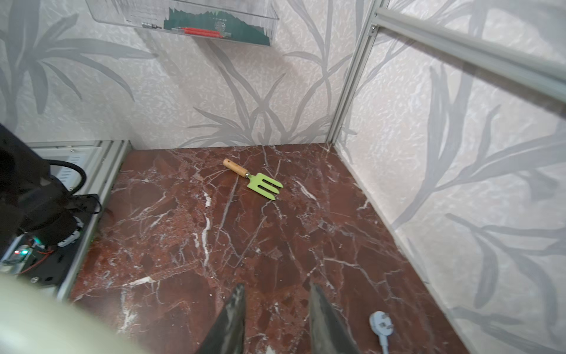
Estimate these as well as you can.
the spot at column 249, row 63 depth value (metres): 0.579
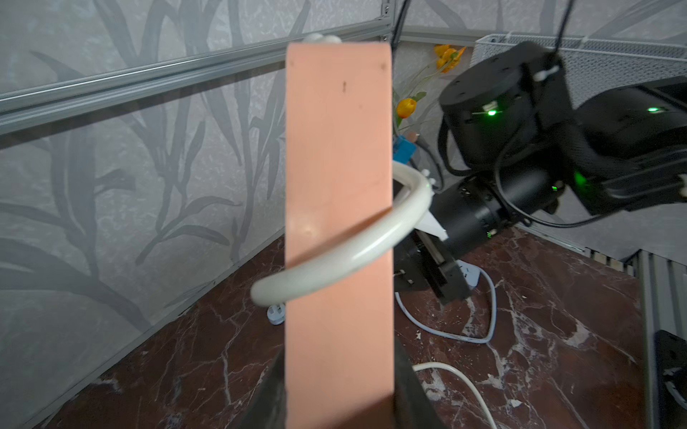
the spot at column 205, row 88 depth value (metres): 0.414
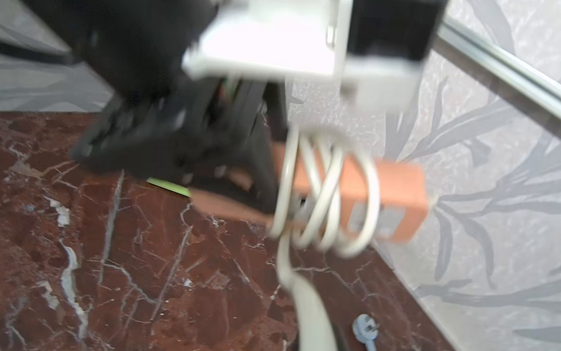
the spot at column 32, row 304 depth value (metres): 0.336
